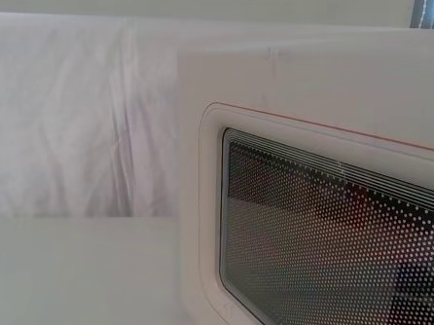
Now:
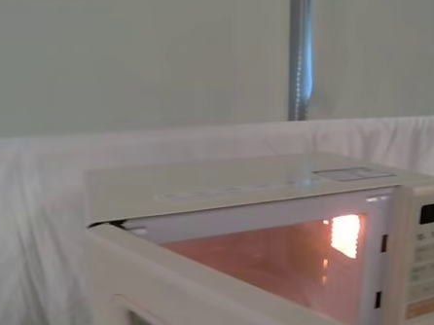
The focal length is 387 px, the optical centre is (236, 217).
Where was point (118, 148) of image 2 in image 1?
[219, 36]
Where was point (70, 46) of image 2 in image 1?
out of view
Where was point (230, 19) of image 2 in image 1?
out of view
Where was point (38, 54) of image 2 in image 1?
out of view
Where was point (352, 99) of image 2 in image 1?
out of view
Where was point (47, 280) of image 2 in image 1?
[135, 170]
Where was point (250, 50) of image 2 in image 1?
out of view
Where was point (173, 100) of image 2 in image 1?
[281, 10]
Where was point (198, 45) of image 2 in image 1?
out of view
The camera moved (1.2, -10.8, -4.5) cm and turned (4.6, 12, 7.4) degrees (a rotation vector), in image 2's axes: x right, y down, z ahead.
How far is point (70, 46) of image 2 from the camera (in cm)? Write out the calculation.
Match in image 1: out of view, so can't triangulate
Estimated depth ~ 81.0 cm
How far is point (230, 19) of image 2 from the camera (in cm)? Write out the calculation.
Match in image 1: out of view, so can't triangulate
Estimated depth ~ 90.8 cm
